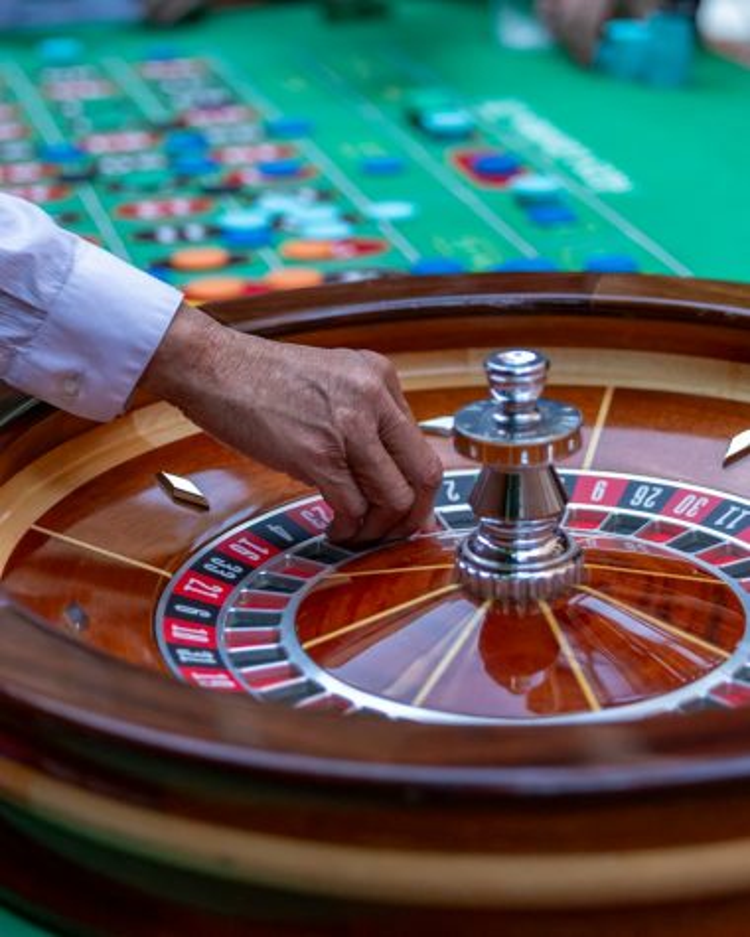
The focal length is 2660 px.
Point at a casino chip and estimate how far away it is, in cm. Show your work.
Pixel: (216, 288)
Endpoints: (186, 290), (245, 287)
Size in the image = √((245 − 186)² + (290 − 287)²) = 59 px
Real size ≈ 3.9 cm
Depth = focal length × real size / size in the image = 2660 × 3.9 / 59 = 175.8 cm
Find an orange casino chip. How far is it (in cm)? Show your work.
Pixel: (200, 259)
Endpoints: (170, 261), (229, 257)
Size in the image = √((229 − 170)² + (261 − 257)²) = 59 px
Real size ≈ 4.1 cm
Depth = focal length × real size / size in the image = 2660 × 4.1 / 59 = 184.8 cm
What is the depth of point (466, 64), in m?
2.56
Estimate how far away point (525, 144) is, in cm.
218.4
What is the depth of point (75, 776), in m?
0.96
